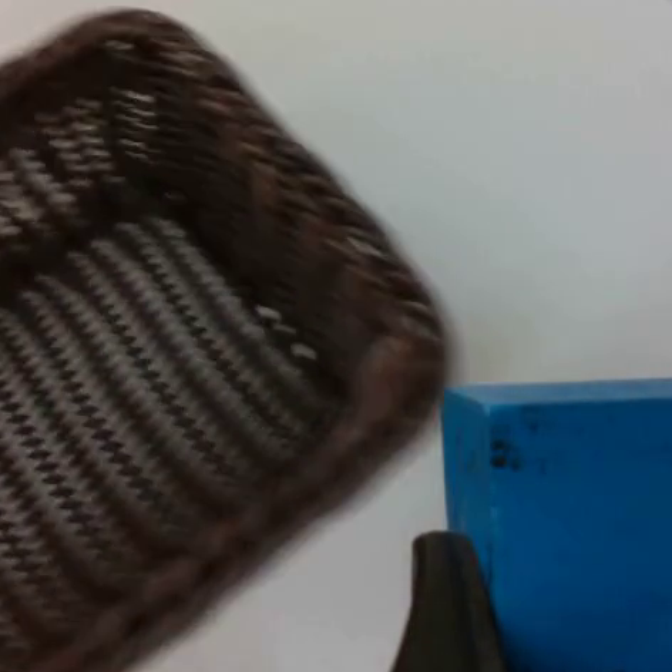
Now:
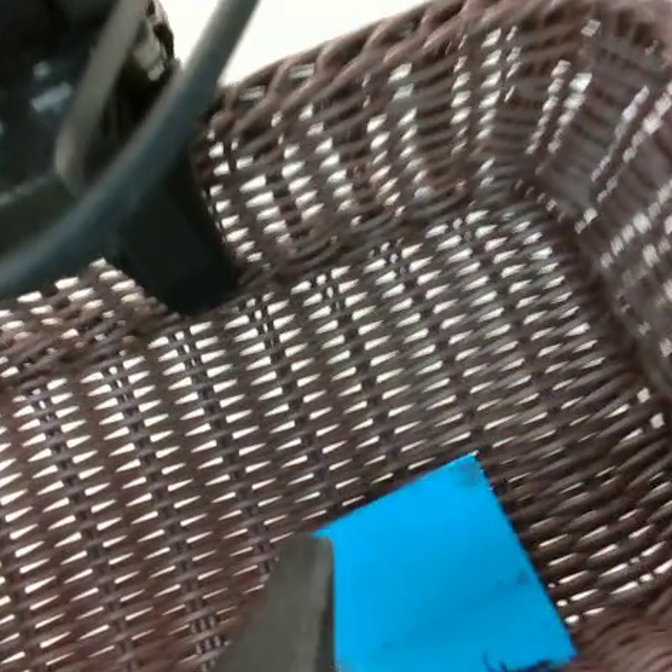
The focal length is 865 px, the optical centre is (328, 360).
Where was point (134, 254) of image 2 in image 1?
out of view
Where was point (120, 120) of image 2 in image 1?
out of view
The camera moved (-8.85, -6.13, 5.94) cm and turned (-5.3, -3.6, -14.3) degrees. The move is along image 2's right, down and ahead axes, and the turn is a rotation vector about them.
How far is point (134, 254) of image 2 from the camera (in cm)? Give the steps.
Same point in image 1: out of view, so can't triangulate
Depth by eye ≈ 24.4 cm
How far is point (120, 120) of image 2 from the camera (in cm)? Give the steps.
Same point in image 1: out of view, so can't triangulate
Depth by eye ≈ 21.4 cm
